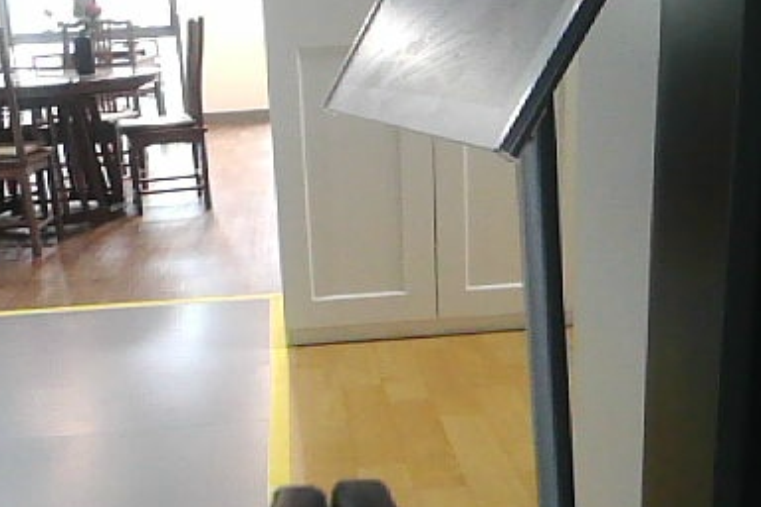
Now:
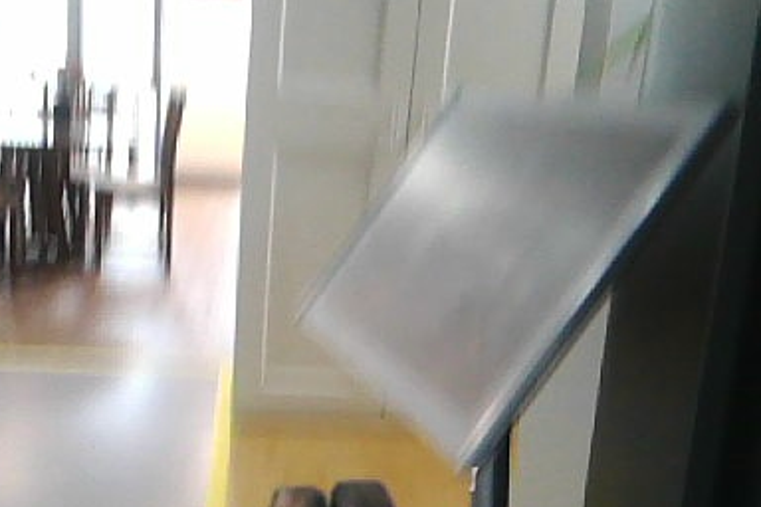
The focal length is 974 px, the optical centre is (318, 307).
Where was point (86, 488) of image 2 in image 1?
[151, 405]
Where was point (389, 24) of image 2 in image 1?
out of view
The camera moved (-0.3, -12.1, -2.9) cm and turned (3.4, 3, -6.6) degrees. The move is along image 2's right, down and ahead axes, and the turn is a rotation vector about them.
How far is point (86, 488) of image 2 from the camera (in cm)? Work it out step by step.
Match in image 1: (151, 405)
Lens distortion: small
Without the rotation = (151, 405) rotated by (-3.4, -3, 6.6) degrees = (83, 442)
Disparity in y = 442 - 488 = -46 px
Pixels from centre = 442 - 307 = 135 px
Depth = (focal length · move down - pixels from centre · move ahead) / disparity = (974 · (-12.1) - 135 · (-2.9)) / (-46) = (-11785.4 - (-391.5)) / (-46) = -11393.9 / (-46) = 247.7 cm
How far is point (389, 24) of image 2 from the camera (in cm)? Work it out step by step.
Match in image 1: out of view, so can't triangulate
Depth ≈ 278.9 cm
